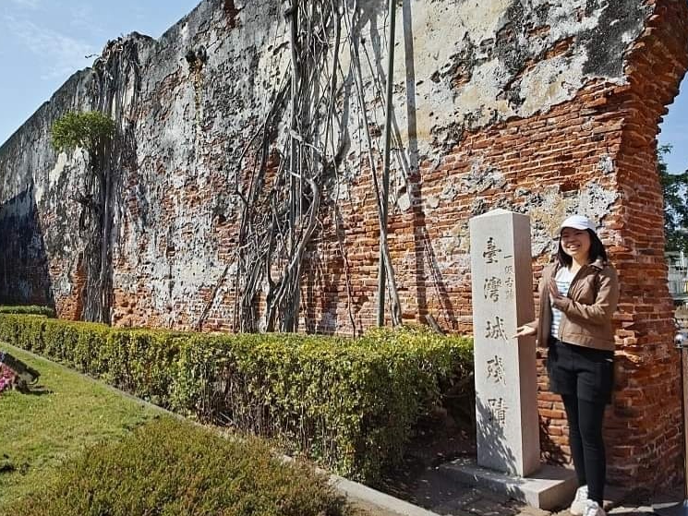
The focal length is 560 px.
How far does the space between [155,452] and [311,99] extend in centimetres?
509

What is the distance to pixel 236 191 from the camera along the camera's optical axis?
8.13 metres

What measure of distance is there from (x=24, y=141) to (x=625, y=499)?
19.5 meters

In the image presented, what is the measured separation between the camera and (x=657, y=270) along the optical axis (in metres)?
4.43

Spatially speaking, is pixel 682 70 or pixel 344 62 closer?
pixel 682 70

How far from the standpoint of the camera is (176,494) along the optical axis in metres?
2.63

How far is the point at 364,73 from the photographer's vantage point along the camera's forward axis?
6410 millimetres

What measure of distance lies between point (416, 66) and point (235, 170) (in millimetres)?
3495

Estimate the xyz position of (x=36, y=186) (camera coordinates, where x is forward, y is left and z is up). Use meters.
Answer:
(16.40, 9.19, 2.15)

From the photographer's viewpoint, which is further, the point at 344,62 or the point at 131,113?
the point at 131,113

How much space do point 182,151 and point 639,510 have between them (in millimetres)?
8316

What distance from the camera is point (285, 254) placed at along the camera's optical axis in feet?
23.7

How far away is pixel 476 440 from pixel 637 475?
109 centimetres

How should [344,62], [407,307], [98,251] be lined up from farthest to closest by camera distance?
[98,251] → [344,62] → [407,307]

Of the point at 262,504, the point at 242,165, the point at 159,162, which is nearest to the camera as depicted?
the point at 262,504

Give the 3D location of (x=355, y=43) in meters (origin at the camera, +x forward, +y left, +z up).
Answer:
(6.53, -0.12, 2.47)

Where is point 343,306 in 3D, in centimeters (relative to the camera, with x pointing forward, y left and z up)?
(642, 2, -55)

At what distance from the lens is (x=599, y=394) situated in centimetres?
341

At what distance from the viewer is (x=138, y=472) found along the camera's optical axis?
2.79 m

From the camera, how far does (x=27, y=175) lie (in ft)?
56.7

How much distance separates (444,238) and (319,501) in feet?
10.3

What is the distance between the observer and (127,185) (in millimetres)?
11264

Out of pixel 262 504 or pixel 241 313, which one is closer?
pixel 262 504
